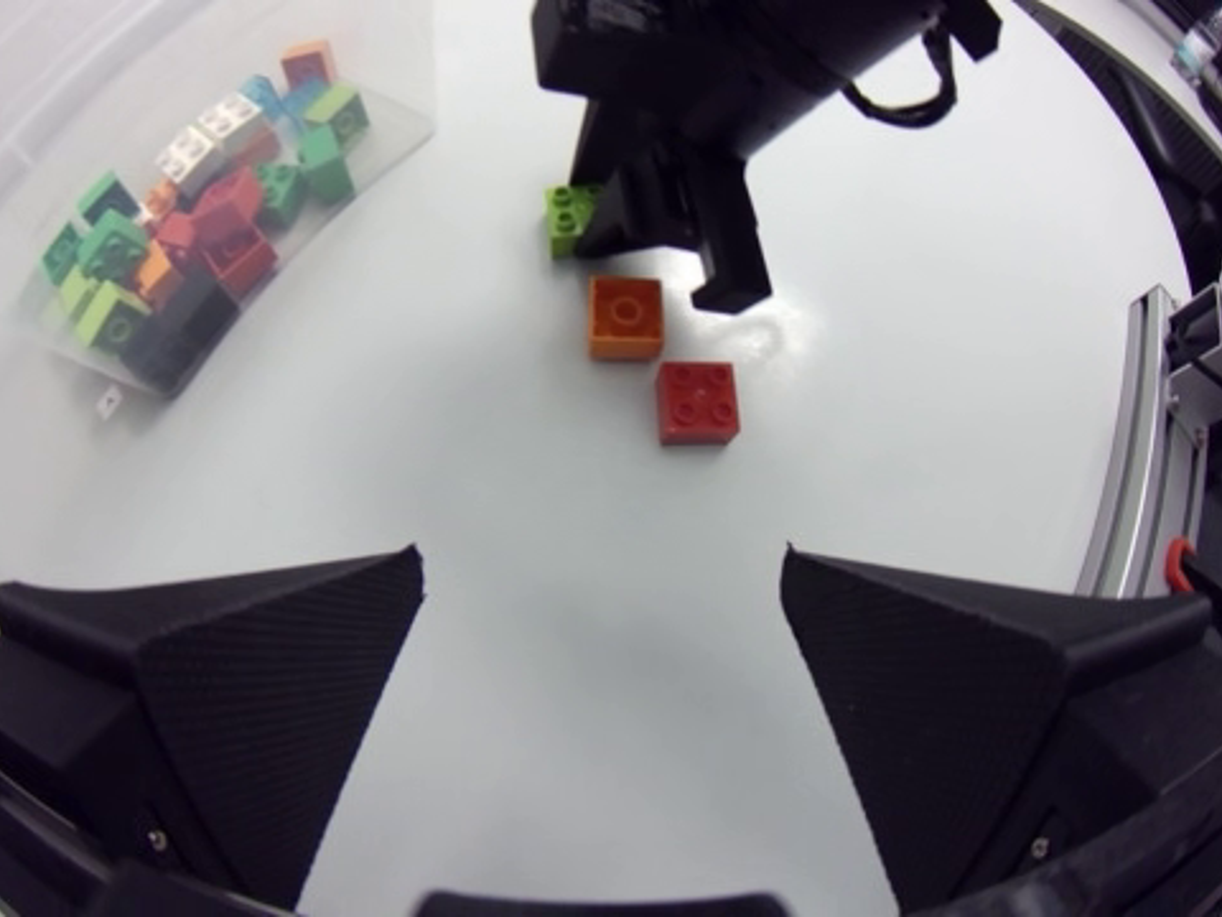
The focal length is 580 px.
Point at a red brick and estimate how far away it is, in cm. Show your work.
Pixel: (698, 401)
Endpoints: (697, 362), (697, 444)
Span in the image = 444 − 362 = 82 px
Real span ≈ 3.5 cm
Distance from the camera = focal length × real span ÷ span in the image = 580 × 3.5 ÷ 82 = 24.8 cm
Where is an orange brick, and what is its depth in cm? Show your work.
Pixel: (625, 317)
Endpoints: (625, 276), (625, 360)
Span in the image = 360 − 276 = 84 px
Real span ≈ 3.8 cm
Distance from the camera = focal length × real span ÷ span in the image = 580 × 3.8 ÷ 84 = 26.2 cm
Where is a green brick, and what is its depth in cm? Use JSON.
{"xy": [568, 215], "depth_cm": 26.6}
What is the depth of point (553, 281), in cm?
27.5
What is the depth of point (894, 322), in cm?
28.1
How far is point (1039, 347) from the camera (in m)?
0.284
